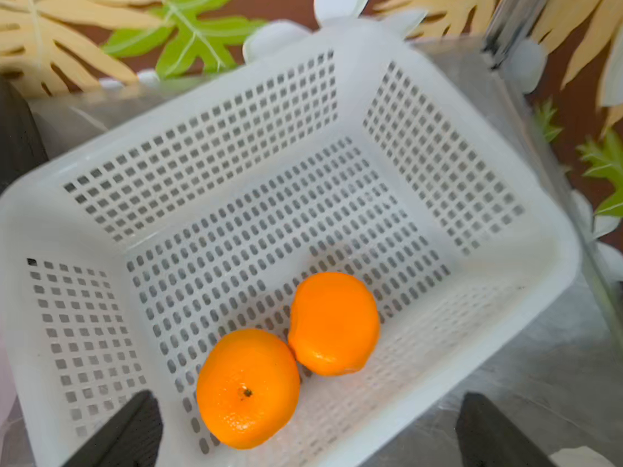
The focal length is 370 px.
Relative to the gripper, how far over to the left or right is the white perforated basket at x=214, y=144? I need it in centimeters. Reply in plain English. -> Compared with the fingertips, the white perforated basket at x=214, y=144 sits off to the side by 8.5cm left.
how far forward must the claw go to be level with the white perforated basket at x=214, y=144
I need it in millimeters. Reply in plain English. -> The axial distance from the jaws to the white perforated basket at x=214, y=144 is 259mm.
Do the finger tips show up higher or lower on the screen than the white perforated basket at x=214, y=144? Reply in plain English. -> In the picture, the finger tips appear lower than the white perforated basket at x=214, y=144.
